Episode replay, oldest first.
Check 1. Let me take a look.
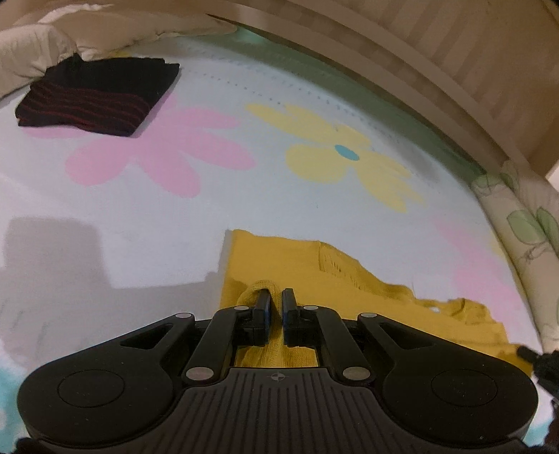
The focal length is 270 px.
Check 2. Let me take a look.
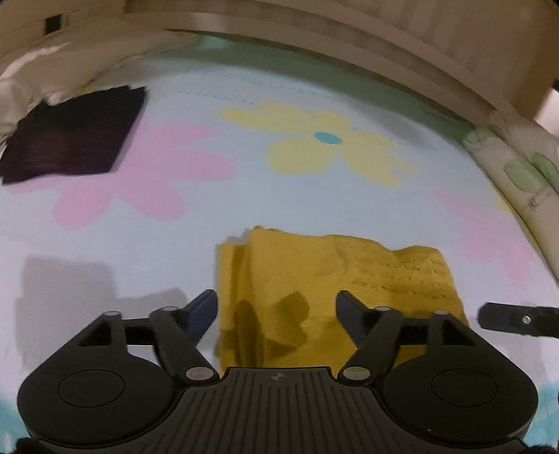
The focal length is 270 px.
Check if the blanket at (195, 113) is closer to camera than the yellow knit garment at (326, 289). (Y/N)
N

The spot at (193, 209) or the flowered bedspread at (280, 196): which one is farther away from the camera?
the flowered bedspread at (280, 196)

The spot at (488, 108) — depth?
84.1 cm

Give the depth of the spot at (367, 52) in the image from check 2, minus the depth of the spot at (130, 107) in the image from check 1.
51.1 cm

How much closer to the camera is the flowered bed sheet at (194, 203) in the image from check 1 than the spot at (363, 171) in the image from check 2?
15.2 cm

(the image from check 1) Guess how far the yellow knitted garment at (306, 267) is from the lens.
22.5 cm

